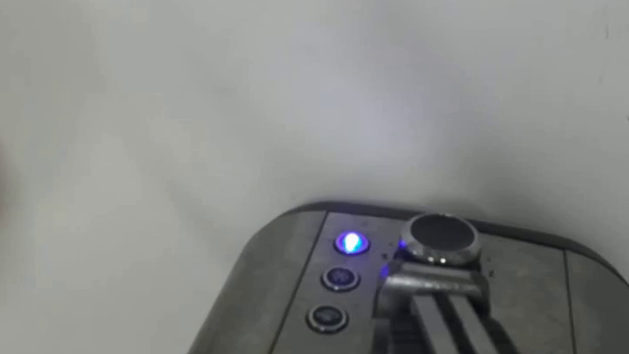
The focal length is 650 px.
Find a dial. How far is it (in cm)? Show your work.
Position in the image: (440, 235)
Endpoints: (401, 237), (478, 242)
Size in pixels = sqrt((478 - 401)^2 + (242 - 237)^2) = 77 px
Actual size ≈ 2.2 cm
Distance from the camera = focal length * actual size / size in pixels = 650 * 2.2 / 77 = 18.6 cm
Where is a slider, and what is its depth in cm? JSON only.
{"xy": [432, 282], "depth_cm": 17.4}
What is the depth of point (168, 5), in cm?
23.1
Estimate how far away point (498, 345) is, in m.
0.15
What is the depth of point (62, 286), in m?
0.32
